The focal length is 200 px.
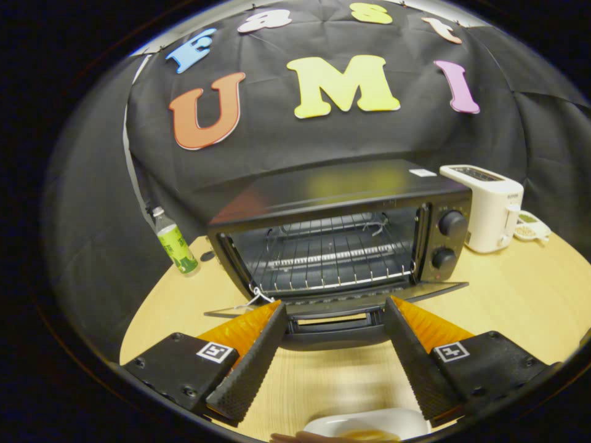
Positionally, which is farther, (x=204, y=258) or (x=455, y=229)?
(x=204, y=258)

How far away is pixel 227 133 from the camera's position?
575mm

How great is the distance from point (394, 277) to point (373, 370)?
16.3 centimetres

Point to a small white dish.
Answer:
(530, 231)

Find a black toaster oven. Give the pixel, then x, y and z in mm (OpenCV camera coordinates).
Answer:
(338, 203), at (43, -21, 199)

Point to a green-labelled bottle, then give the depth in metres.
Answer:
[175,243], 0.427 metres

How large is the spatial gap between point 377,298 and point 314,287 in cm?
10.0

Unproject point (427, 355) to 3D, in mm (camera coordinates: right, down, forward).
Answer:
(54, 69, 54)

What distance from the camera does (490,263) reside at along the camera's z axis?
24.8 centimetres

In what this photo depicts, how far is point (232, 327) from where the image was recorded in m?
0.103

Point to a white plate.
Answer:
(369, 423)

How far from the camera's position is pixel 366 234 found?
402 mm

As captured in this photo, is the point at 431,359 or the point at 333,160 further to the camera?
the point at 333,160

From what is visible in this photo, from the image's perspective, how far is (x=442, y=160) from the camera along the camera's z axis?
0.514m

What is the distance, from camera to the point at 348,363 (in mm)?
186

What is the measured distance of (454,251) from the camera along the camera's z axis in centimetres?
20.7

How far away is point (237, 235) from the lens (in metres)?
0.264

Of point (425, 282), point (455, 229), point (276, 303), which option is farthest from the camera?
point (425, 282)

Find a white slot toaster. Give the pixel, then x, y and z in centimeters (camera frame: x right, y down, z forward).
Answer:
[486,206], at (32.5, -3.6, 23.1)

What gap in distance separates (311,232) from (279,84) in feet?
1.814

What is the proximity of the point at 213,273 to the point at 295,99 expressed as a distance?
615mm

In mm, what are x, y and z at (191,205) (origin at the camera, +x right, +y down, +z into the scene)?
(-392, -72, 681)
